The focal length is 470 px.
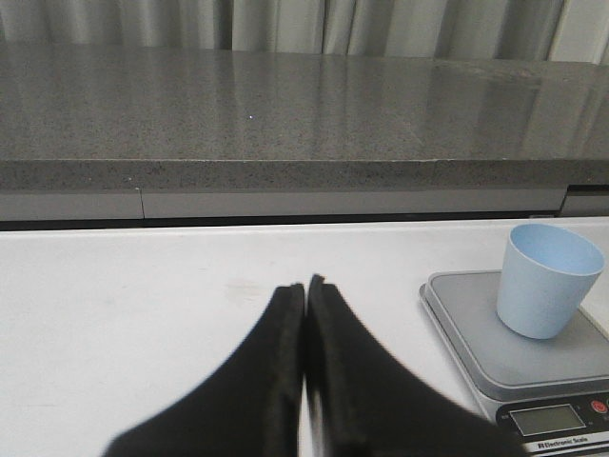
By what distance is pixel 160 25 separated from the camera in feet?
3.430

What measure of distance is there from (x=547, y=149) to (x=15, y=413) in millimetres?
674

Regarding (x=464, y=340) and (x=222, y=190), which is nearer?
(x=464, y=340)

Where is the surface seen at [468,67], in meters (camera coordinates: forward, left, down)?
(1.076, -0.374, -0.321)

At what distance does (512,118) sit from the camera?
76.5 cm

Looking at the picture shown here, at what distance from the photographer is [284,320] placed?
0.326ft

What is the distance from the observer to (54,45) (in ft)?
3.279

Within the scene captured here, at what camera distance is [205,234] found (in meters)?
0.591

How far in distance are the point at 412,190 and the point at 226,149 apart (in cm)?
25.2

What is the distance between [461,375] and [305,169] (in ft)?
0.953

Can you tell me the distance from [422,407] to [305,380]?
0.148 ft

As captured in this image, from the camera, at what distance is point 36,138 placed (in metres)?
0.583

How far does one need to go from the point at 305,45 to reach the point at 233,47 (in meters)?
0.168

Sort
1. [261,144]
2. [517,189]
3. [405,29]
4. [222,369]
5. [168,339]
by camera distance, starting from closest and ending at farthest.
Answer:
1. [222,369]
2. [168,339]
3. [261,144]
4. [517,189]
5. [405,29]

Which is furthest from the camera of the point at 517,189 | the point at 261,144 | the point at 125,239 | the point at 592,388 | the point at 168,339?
the point at 517,189

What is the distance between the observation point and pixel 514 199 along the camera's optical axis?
0.665m

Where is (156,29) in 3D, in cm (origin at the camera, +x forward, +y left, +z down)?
(104.6, 33.1, -39.4)

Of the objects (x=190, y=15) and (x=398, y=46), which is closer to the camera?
(x=190, y=15)

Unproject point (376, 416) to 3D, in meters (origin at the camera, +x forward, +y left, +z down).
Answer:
(0.064, -0.010, 0.029)

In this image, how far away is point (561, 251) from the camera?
41.1 cm

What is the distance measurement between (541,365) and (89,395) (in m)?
0.370

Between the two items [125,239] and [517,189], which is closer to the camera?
[125,239]

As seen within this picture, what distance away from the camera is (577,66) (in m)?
1.166
